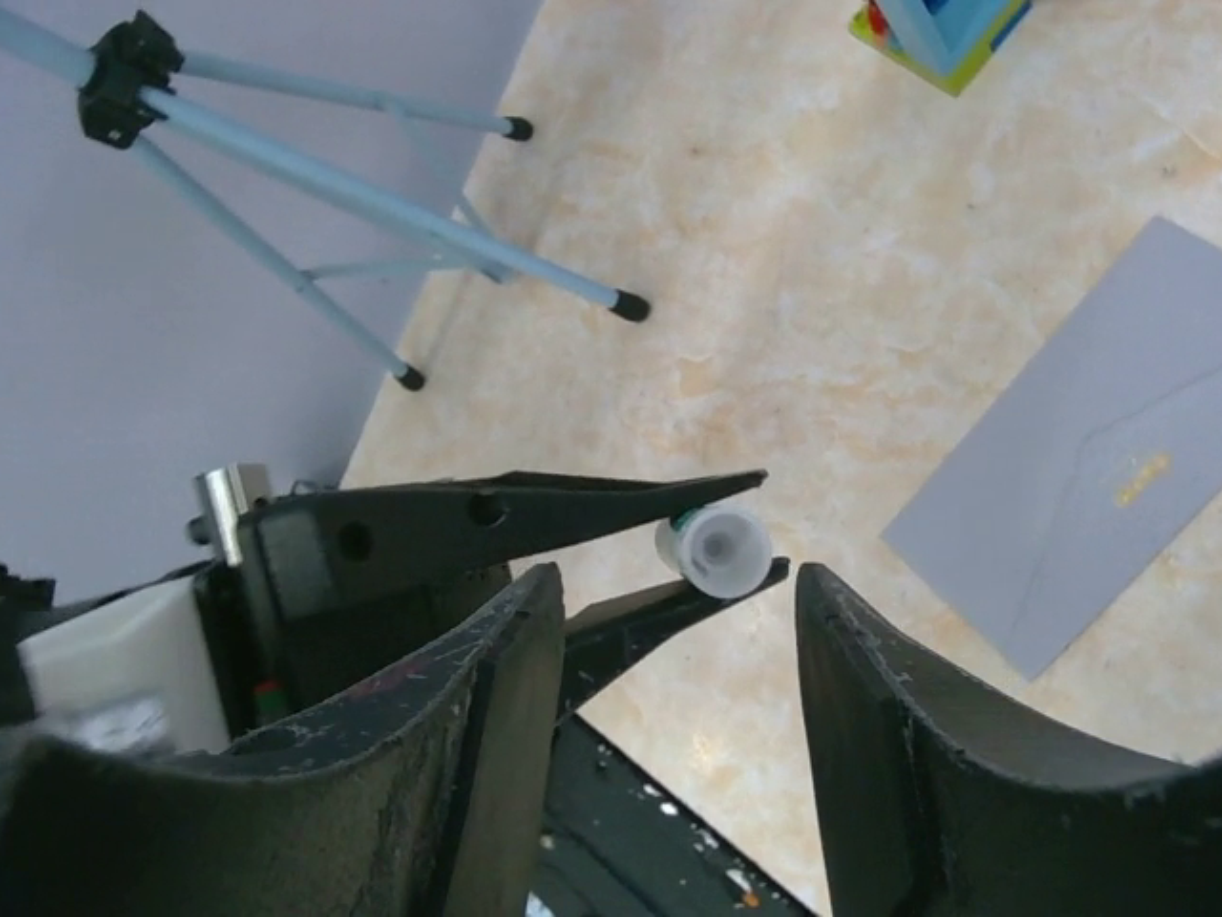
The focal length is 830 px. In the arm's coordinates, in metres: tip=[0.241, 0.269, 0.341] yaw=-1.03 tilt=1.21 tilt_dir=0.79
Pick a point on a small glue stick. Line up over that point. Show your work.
Small glue stick: at (715, 545)
Spot straight below the gripper: (1037, 652)
Gap right in the picture ≈ -0.016 m
Gap up in the picture ≈ 0.013 m
Picture right, in the arm's axes = (cos(yaw), sin(yaw)) = (cos(-1.03), sin(-1.03)) = (0.515, -0.857)
Picture up, in the arm's axes = (-sin(yaw), cos(yaw)) = (0.857, 0.515)
Move = gap right × picture right + gap up × picture up = -0.016 × (0.515, -0.857) + 0.013 × (0.857, 0.515) = (0.003, 0.020) m
Goal = tip + move = (0.241, 0.269) + (0.003, 0.020) = (0.244, 0.289) m
Length of the move = √(0.003² + 0.020²) = 0.02022 m
Lined up before moving (within 0.02 m)? 0.02022 ≥ 0.02, so no
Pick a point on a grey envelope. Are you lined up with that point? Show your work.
Grey envelope: at (1180, 363)
Spot straight below the gripper: (1037, 652)
Gap right in the picture ≈ 0.083 m
Gap up in the picture ≈ 0.136 m
Picture right, in the arm's axes = (cos(yaw), sin(yaw)) = (cos(-1.03), sin(-1.03)) = (0.515, -0.857)
Picture up, in the arm's axes = (-sin(yaw), cos(yaw)) = (0.857, 0.515)
Move = gap right × picture right + gap up × picture up = 0.083 × (0.515, -0.857) + 0.136 × (0.857, 0.515) = (0.159, -0.001) m
Goal = tip + move = (0.241, 0.269) + (0.159, -0.001) = (0.400, 0.268) m
Length of the move = √(0.159² + (-0.001)²) = 0.159 m
Lined up (within 0.02 m)? 0.159 ≥ 0.02, so no
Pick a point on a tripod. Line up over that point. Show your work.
Tripod: at (119, 75)
Spot straight below the gripper: (1037, 652)
Gap right in the picture ≈ -0.348 m
Gap up in the picture ≈ 0.275 m
Picture right, in the arm's axes = (cos(yaw), sin(yaw)) = (cos(-1.03), sin(-1.03)) = (0.515, -0.857)
Picture up, in the arm's axes = (-sin(yaw), cos(yaw)) = (0.857, 0.515)
Move = gap right × picture right + gap up × picture up = -0.348 × (0.515, -0.857) + 0.275 × (0.857, 0.515) = (0.056, 0.440) m
Goal = tip + move = (0.241, 0.269) + (0.056, 0.440) = (0.297, 0.709) m
Length of the move = √(0.056² + 0.440²) = 0.444 m
Lined up before moving (within 0.02 m)? 0.444 ≥ 0.02, so no
